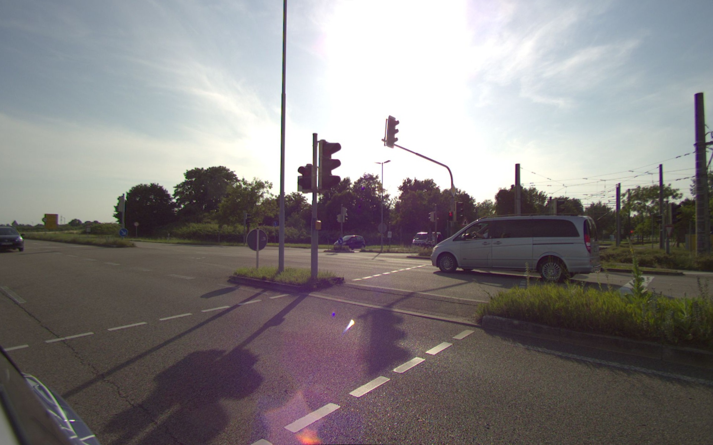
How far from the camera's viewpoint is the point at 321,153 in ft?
27.3

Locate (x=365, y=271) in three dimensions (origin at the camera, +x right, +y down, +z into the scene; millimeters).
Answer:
(508, 1651, 12472)

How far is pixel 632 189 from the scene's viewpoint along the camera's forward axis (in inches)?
2072

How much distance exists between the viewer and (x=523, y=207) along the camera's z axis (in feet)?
139

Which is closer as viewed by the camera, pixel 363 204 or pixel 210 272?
pixel 210 272

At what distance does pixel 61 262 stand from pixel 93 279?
754cm

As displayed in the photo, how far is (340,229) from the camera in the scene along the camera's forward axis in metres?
67.6

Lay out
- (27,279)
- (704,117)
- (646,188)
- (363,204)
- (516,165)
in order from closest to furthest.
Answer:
(27,279)
(704,117)
(516,165)
(646,188)
(363,204)

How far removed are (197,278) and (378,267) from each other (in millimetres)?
6827

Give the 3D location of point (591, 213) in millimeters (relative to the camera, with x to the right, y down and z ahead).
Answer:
(6496, -197, 10005)

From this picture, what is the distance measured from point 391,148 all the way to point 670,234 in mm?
16961

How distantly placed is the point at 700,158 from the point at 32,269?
34664 mm

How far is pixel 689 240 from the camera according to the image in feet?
146

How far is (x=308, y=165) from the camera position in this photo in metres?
8.46

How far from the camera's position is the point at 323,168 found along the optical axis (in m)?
8.37

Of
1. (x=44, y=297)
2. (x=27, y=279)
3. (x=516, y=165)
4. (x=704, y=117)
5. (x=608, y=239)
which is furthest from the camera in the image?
(x=516, y=165)

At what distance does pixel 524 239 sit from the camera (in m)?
10.9

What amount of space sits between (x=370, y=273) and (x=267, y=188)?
42.5 metres

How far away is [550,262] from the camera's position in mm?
10431

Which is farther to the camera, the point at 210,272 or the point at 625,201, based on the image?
the point at 625,201

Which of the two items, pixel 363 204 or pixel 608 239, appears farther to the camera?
pixel 363 204

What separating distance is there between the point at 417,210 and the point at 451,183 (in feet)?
144

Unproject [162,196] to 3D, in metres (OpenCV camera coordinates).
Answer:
(-38.51, -4.92, 75.62)
